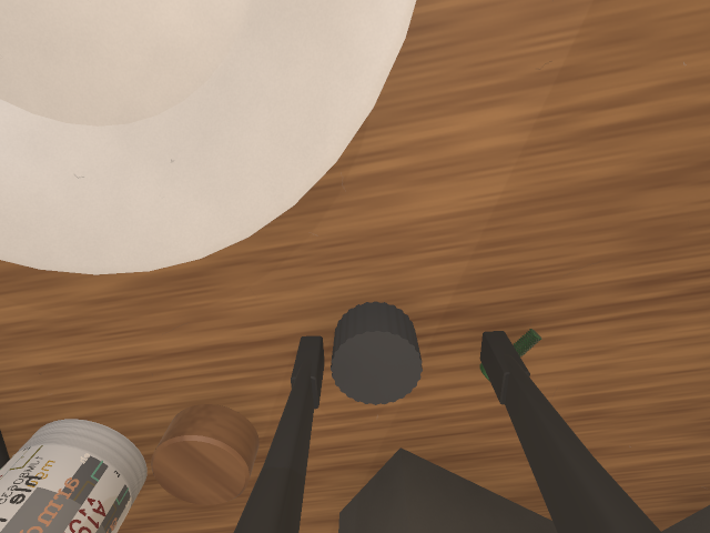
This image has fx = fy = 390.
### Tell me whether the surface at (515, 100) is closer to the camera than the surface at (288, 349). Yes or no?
yes

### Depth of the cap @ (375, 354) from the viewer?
The cap @ (375, 354) sits about 14.3 cm away.

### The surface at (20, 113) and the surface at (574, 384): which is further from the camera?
The surface at (574, 384) sits farther back.

